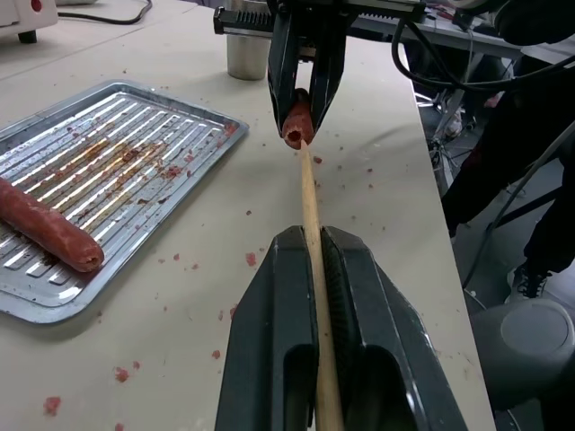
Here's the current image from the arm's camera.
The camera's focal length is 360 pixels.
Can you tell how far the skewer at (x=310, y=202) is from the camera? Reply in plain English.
Roughly 12.0 cm.
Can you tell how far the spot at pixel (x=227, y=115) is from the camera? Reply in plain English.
Roughly 34.5 cm.
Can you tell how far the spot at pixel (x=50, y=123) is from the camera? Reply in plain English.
Roughly 27.9 cm.
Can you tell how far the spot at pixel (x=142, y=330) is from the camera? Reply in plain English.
Roughly 16.8 cm.
